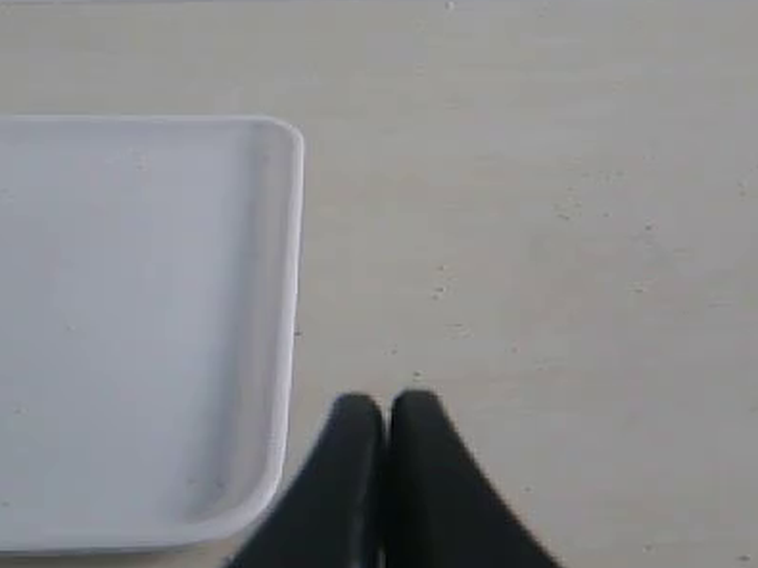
**Question:** How much lateral travel brings the tool tip in line with the white tray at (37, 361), in centimeters? Roughly is fine.
**Answer:** 14 cm to the left.

**Question:** how far ahead along the gripper direction is the white tray
Measure in centimeters. Roughly is fine.
**Answer:** ~23 cm.

